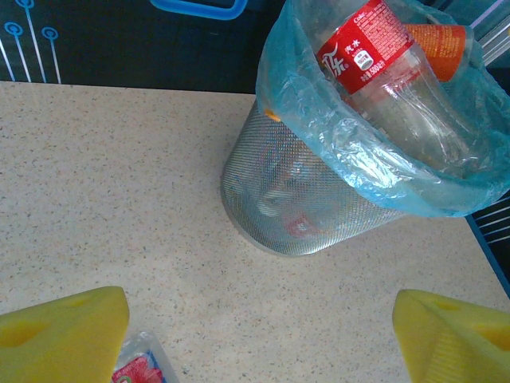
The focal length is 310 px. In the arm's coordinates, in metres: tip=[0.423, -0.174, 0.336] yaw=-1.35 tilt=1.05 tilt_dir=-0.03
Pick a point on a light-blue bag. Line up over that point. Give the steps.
Light-blue bag: at (295, 89)
Going straight down, the gripper lands at: (151, 348)
Gap right in the image ≈ 0.041 m
Gap up in the image ≈ 0.147 m
Image right, in the arm's axes = (cos(yaw), sin(yaw)) = (cos(-1.35), sin(-1.35)) = (0.219, -0.976)
Image up, in the arm's axes = (-sin(yaw), cos(yaw)) = (0.976, 0.219)
Move = gap right * image right + gap up * image up = 0.041 * (0.219, -0.976) + 0.147 * (0.976, 0.219) = (0.152, -0.008) m
Target = tip + move = (0.423, -0.174) + (0.152, -0.008) = (0.575, -0.182) m
Length of the move = sqrt(0.152^2 + (-0.008)^2) = 0.152 m
Already lined up (within 0.02 m)? 0.152 >= 0.02, so no
